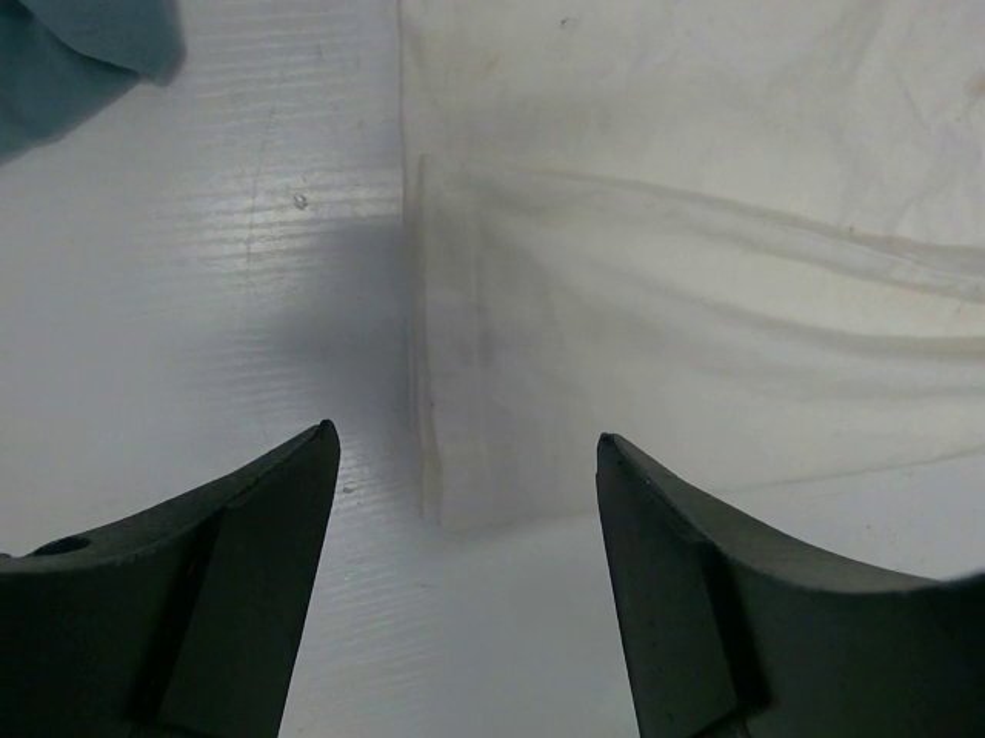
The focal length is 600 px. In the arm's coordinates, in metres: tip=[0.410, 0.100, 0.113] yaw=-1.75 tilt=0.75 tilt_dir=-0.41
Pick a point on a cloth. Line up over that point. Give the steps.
Cloth: at (73, 54)
Spot straight below the gripper: (425, 379)
Offset right in the picture ≈ -0.112 m
Offset up in the picture ≈ 0.109 m
Picture right, in the arm's axes = (cos(yaw), sin(yaw)) = (cos(-1.75), sin(-1.75)) = (-0.178, -0.984)
Picture up, in the arm's axes = (-sin(yaw), cos(yaw)) = (0.984, -0.178)
Move = offset right × picture right + offset up × picture up = -0.112 × (-0.178, -0.984) + 0.109 × (0.984, -0.178) = (0.127, 0.091) m
New position = tip + move = (0.410, 0.100) + (0.127, 0.091) = (0.537, 0.191) m
Distance to move = √(0.127² + 0.091²) = 0.156 m
Lined up already (within 0.02 m)? 0.156 ≥ 0.02, so no
